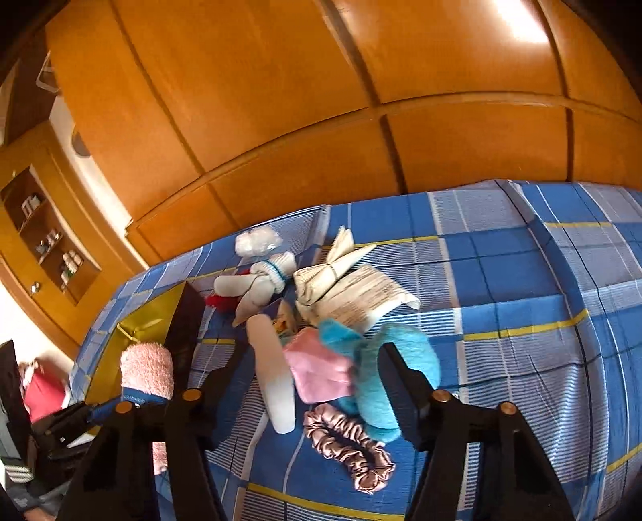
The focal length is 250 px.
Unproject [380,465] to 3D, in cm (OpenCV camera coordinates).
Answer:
(4.4, 12.6, 12.9)

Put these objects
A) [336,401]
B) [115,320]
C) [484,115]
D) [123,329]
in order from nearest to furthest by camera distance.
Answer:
1. [336,401]
2. [484,115]
3. [123,329]
4. [115,320]

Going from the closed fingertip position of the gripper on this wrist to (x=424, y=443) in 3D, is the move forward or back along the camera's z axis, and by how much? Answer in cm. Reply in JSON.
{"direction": "back", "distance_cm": 6.7}

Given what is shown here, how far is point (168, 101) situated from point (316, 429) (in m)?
0.598

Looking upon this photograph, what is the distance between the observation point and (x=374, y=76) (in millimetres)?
275

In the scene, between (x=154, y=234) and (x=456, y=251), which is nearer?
(x=456, y=251)

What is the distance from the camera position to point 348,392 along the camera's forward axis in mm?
163

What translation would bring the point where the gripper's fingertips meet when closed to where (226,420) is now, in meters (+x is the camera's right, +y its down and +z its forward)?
(-0.033, 0.014, -0.055)

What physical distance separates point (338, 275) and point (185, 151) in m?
0.443

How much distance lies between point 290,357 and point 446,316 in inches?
5.85

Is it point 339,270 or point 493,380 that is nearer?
point 493,380

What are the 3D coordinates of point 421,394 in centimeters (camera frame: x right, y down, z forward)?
(3.7, 4.1, 7.5)

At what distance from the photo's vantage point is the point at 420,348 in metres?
0.140

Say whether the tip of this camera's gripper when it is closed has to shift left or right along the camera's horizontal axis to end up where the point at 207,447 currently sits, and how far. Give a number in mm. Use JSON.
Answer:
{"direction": "left", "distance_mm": 37}

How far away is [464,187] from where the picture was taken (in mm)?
330

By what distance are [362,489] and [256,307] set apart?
24.1 centimetres

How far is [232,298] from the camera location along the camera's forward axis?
322mm

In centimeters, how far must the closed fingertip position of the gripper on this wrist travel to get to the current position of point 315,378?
6.1

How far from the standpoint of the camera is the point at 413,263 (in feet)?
0.918

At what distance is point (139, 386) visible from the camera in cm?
15.1

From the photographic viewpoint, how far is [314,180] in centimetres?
44.0

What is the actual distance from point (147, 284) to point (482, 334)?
803mm

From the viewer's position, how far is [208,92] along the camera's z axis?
1.073 ft

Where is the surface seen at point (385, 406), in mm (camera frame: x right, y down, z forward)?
(43, 77, 133)

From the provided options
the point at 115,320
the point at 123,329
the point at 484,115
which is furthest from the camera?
the point at 115,320

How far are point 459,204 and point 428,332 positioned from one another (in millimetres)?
217
